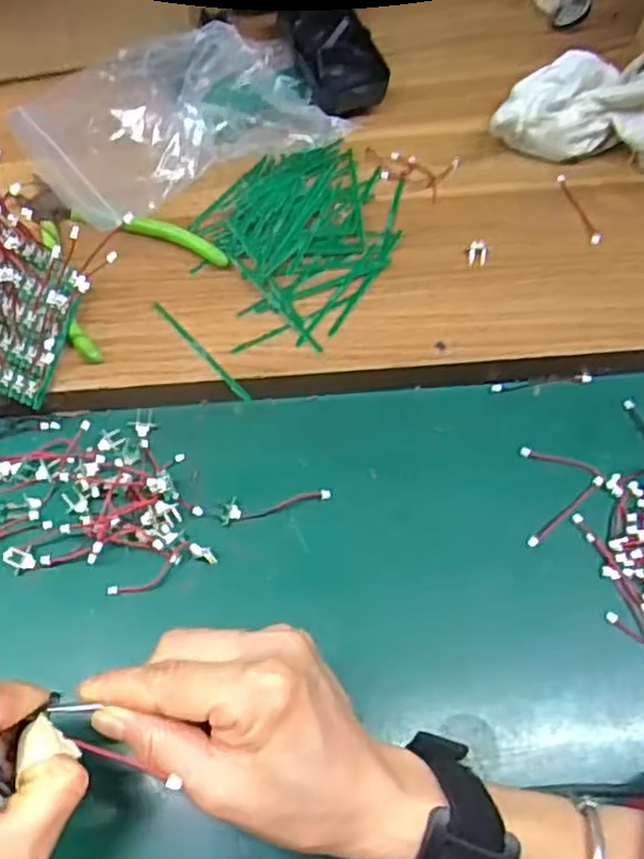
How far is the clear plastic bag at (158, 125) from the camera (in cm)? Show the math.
Edge pixels: (35, 172), (291, 70)
Actual span ≈ 18.0 cm
Apparent span = √((291 - 35)² + (172 - 70)²) = 276 px
Focal length ≈ 760 px
Distance from the camera = focal length × actual span / apparent span = 760 × 18.0 / 276 = 49.6 cm
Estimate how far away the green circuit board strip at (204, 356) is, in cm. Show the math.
Edge pixels: (154, 303), (248, 401)
Actual span ≈ 7.8 cm
Apparent span = √((248 - 154)² + (401 - 303)²) = 136 px
Distance from the camera = focal length × actual span / apparent span = 760 × 7.8 / 136 = 43.6 cm
